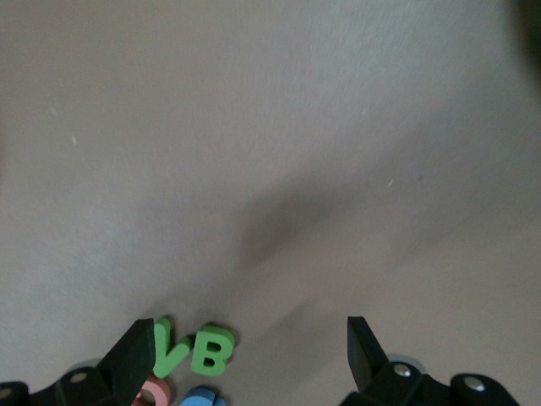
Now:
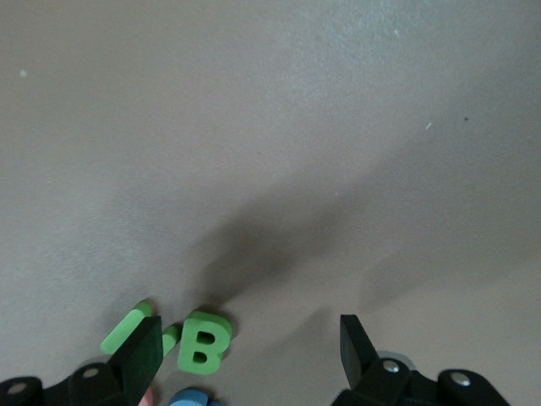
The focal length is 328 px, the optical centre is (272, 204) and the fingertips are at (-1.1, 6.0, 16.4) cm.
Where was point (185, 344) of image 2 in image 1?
[197, 351]
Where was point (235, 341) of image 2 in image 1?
[237, 349]
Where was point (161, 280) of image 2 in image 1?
[178, 294]
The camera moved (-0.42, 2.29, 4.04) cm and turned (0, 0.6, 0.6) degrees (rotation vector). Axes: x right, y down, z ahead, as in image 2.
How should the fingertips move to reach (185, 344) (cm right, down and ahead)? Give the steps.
Match in image 1: (197, 351)
Lens distortion: small
With the camera's turn undone = (197, 351) rotated by (0, -0.6, -0.6) degrees = (195, 352)
Disparity in x = 195 − 185 = 10 px
Pixels from centre = 195 − 272 = -77 px
Depth = (focal length × move right − pixels from centre × move ahead) / disparity = (328 × (-0.42) − (-77) × 4.04) / 10 = (-137.76 − (-311.08)) / 10 = 173.32 / 10 = 17.3 cm
Right of the camera = (x − centre x) × depth / focal length = (185 − 272) × 17.3 / 328 = -4.6 cm
Down from the camera = (y − centre y) × depth / focal length = (344 − 204) × 17.3 / 328 = 7.4 cm
Offset = (right, down, depth) − fingertips = (-4.6, 7.4, 17.3) − (-1.1, 6.0, 16.4) = (-3.5, 1.4, 0.9) cm
Between the fingers? maybe
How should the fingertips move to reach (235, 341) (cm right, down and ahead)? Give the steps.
Match in image 1: (237, 349)
Lens distortion: small
With the camera's turn undone = (237, 349) rotated by (0, -0.6, -0.6) degrees = (235, 350)
Disparity in y = 350 − 341 = 9 px, too small to triangulate
Estimated depth ≈ 17.6 cm
Right of the camera = (x − centre x) × depth / focal length = (235 − 272) × 17.6 / 328 = -2.0 cm
Down from the camera = (y − centre y) × depth / focal length = (341 − 204) × 17.6 / 328 = 7.4 cm
Offset = (right, down, depth) − fingertips = (-2.0, 7.4, 17.6) − (-1.1, 6.0, 16.4) = (-0.9, 1.4, 1.2) cm
Between the fingers? maybe
